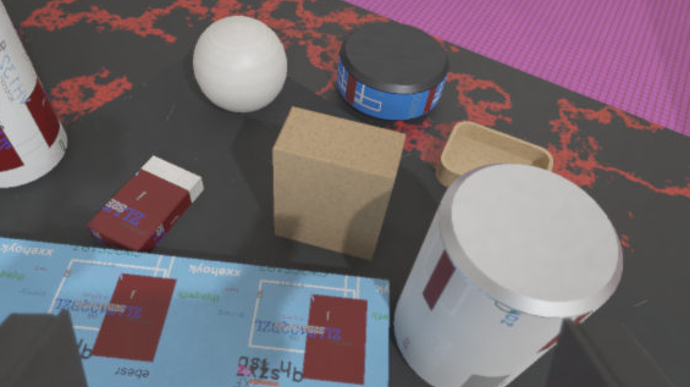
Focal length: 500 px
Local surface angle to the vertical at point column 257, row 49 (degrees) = 52°
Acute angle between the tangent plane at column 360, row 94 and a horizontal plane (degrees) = 90°
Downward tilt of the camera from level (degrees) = 52°
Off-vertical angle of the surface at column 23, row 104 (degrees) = 0°
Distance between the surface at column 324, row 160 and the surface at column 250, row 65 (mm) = 118 mm
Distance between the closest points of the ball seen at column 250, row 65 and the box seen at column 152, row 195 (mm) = 57 mm
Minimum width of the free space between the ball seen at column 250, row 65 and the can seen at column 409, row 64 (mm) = 42 mm
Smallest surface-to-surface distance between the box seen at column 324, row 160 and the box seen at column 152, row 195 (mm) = 56 mm
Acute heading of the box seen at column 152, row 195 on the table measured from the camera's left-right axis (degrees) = 65°
